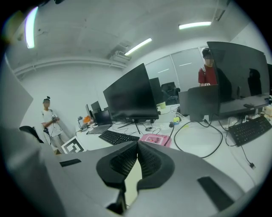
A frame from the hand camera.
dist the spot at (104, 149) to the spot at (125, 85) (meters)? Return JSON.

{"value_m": 0.486}

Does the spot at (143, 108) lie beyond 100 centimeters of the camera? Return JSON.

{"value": false}

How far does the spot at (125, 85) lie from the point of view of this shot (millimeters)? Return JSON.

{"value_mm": 488}

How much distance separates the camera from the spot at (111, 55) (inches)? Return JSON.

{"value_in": 106.4}

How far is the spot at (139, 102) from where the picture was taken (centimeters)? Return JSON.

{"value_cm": 46.7}

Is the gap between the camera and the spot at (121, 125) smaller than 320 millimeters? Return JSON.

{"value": false}

